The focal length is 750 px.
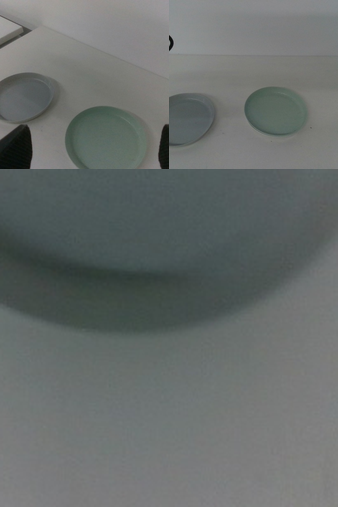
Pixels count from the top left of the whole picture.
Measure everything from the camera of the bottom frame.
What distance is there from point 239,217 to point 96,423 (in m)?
0.085

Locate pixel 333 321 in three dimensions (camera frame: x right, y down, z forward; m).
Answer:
(0.059, -0.006, 0.273)

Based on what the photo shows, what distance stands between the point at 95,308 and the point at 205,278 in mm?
40

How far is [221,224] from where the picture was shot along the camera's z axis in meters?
0.253

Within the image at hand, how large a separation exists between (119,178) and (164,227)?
0.072 feet

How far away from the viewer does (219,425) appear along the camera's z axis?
0.261 m

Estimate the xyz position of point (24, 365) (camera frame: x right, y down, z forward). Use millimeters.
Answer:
(-46, 9, 235)

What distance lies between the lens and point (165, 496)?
256mm

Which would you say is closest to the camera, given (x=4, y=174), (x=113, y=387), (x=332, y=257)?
(x=4, y=174)

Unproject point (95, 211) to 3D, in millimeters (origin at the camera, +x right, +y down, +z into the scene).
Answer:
(-24, -41, 237)

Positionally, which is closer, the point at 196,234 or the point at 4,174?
the point at 4,174

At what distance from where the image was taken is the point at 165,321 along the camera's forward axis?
0.248 metres

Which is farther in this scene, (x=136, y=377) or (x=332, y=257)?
(x=332, y=257)

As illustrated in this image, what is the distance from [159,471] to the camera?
0.254m

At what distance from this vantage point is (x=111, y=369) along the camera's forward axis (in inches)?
9.67

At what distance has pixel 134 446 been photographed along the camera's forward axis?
0.822ft

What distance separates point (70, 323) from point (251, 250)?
0.226ft

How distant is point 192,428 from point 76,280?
65 millimetres

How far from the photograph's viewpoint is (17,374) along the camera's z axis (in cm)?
23.4

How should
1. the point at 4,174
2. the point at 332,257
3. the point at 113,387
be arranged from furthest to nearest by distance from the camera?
the point at 332,257 → the point at 113,387 → the point at 4,174

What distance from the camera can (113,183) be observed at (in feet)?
0.782

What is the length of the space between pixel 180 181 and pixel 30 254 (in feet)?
0.184
